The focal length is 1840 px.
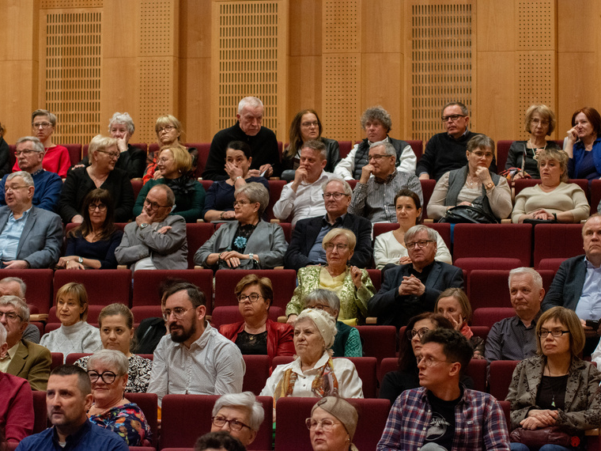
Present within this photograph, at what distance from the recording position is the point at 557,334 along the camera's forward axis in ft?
19.3

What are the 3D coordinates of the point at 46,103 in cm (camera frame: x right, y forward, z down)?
(-186, 1346, -89)

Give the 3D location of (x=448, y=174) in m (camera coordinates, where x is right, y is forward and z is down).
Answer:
(0.76, 9.47, -0.26)

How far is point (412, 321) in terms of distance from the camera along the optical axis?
6.08 metres

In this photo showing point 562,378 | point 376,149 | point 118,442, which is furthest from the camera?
point 376,149

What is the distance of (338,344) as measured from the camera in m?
6.62

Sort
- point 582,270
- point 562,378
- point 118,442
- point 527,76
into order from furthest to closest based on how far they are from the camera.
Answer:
point 527,76 > point 582,270 > point 562,378 > point 118,442

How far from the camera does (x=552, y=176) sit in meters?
8.99

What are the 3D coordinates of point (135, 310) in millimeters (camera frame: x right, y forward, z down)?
(-678, 7588, 350)

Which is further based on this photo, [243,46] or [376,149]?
[243,46]

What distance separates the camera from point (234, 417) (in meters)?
4.84

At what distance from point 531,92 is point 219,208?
11.2 feet

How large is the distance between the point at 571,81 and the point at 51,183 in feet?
13.8

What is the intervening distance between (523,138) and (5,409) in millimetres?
7220

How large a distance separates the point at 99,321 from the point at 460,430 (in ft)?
6.44

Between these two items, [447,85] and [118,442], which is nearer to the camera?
[118,442]

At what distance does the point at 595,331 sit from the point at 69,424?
8.50ft

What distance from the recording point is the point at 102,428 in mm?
5090

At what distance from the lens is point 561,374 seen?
5.91m

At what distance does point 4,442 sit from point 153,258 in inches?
146

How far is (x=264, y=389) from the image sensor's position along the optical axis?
6.15 m

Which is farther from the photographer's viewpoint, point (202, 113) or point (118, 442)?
point (202, 113)

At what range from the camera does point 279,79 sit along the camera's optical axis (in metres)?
12.8
